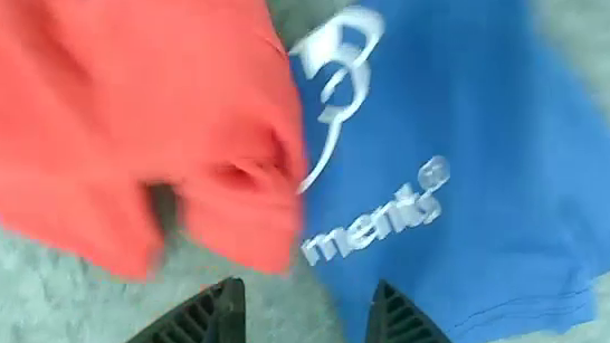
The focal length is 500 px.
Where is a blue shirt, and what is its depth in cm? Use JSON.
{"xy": [466, 183], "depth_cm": 21.5}
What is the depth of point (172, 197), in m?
0.25
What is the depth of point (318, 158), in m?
0.22
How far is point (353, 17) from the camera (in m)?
0.21
